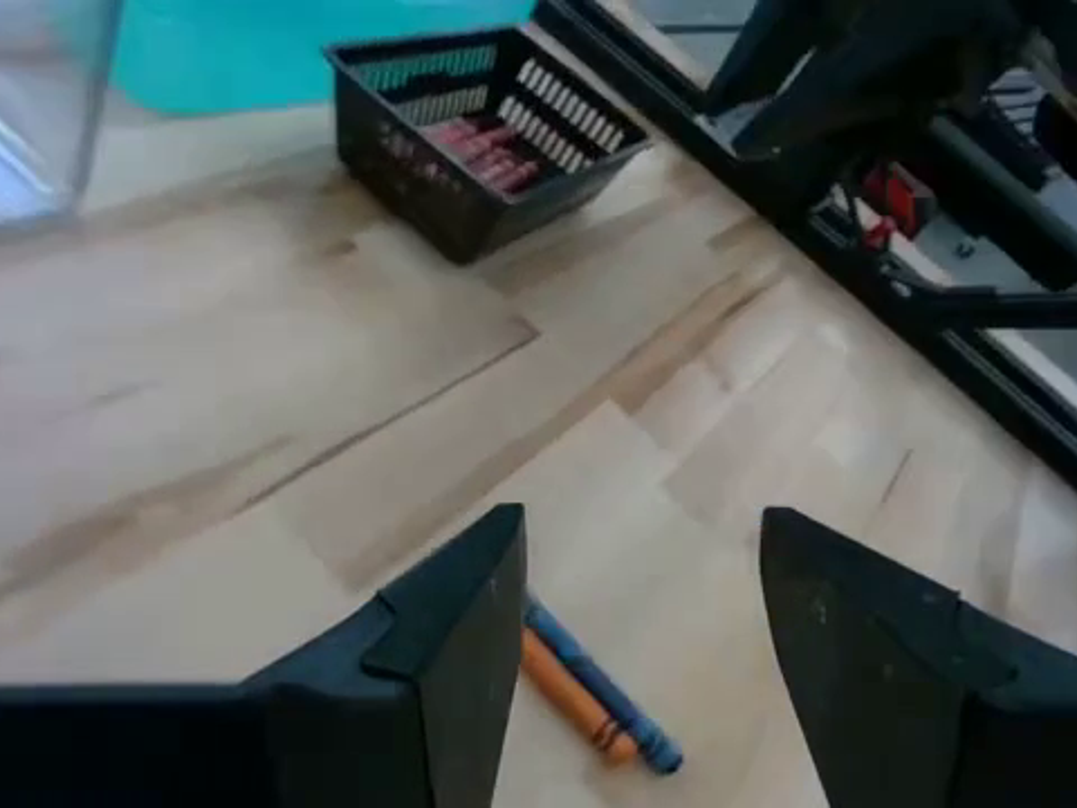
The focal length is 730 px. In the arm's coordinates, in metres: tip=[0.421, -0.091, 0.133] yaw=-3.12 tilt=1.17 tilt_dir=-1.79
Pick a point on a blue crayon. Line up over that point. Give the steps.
Blue crayon: pixel (660, 753)
Spot straight below the gripper: (369, 783)
Error right in the picture: about 0.089 m
Error up in the picture: about 0.020 m
Picture right, in the arm's axes = (cos(yaw), sin(yaw)) = (cos(-3.12), sin(-3.12)) = (-1.000, -0.022)
Picture up, in the arm's axes = (-sin(yaw), cos(yaw)) = (0.022, -1.000)
Move = error right * picture right + error up * picture up = 0.089 * (-1.000, -0.022) + 0.020 * (0.022, -1.000) = (-0.089, -0.022) m
New position = tip + move = (0.421, -0.091) + (-0.089, -0.022) = (0.332, -0.113) m
Distance to move = sqrt((-0.089)^2 + (-0.022)^2) = 0.092 m
Already lined up (within 0.02 m)? 0.092 >= 0.02, so no
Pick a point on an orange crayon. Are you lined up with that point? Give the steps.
Orange crayon: pixel (562, 687)
Spot straight below the gripper: (369, 783)
Error right in the picture: about 0.053 m
Error up in the picture: about 0.035 m
Picture right, in the arm's axes = (cos(yaw), sin(yaw)) = (cos(-3.12), sin(-3.12)) = (-1.000, -0.022)
Picture up, in the arm's axes = (-sin(yaw), cos(yaw)) = (0.022, -1.000)
Move = error right * picture right + error up * picture up = 0.053 * (-1.000, -0.022) + 0.035 * (0.022, -1.000) = (-0.052, -0.036) m
New position = tip + move = (0.421, -0.091) + (-0.052, -0.036) = (0.369, -0.127) m
Distance to move = sqrt((-0.052)^2 + (-0.036)^2) = 0.063 m
Lined up (within 0.02 m)? 0.063 >= 0.02, so no
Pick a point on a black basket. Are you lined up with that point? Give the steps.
Black basket: pixel (422, 81)
Spot straight below the gripper: (369, 783)
Error right in the picture: about -0.050 m (measured parallel to the ground, though from here the point appears right of the landing spot)
Error up in the picture: about 0.319 m
Picture right, in the arm's axes = (cos(yaw), sin(yaw)) = (cos(-3.12), sin(-3.12)) = (-1.000, -0.022)
Picture up, in the arm's axes = (-sin(yaw), cos(yaw)) = (0.022, -1.000)
Move = error right * picture right + error up * picture up = -0.050 * (-1.000, -0.022) + 0.319 * (0.022, -1.000) = (0.057, -0.318) m
New position = tip + move = (0.421, -0.091) + (0.057, -0.318) = (0.478, -0.409) m
Distance to move = sqrt(0.057^2 + (-0.318)^2) = 0.323 m
Lined up (within 0.02 m)? 0.323 >= 0.02, so no
